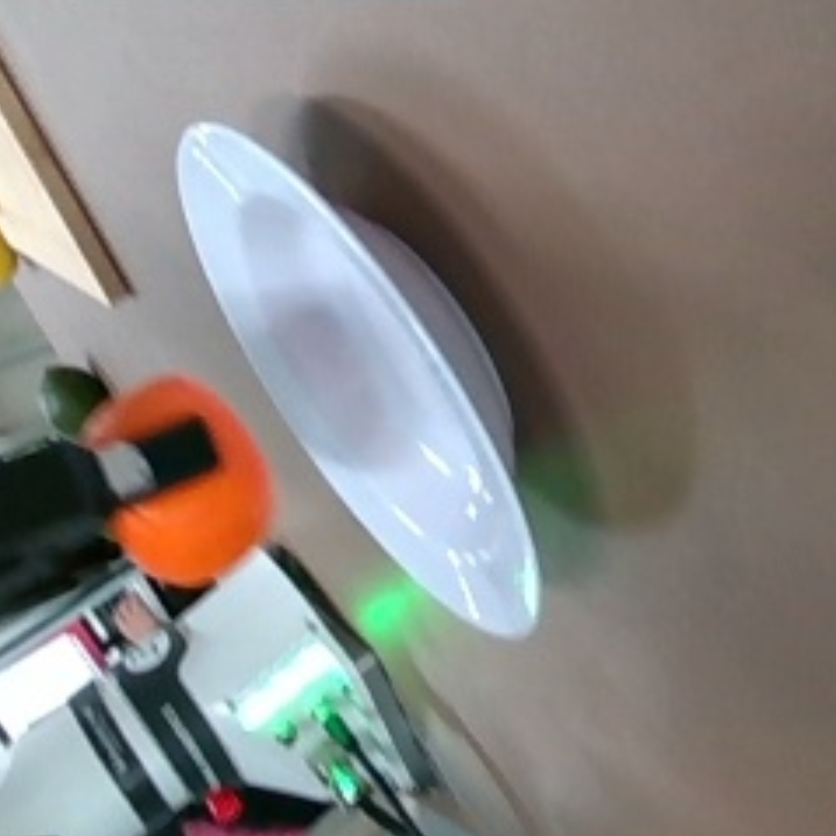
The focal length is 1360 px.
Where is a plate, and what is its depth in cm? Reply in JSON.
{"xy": [369, 362], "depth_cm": 54.9}
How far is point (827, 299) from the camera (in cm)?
29.0
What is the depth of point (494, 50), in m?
0.348
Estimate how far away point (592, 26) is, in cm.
30.6
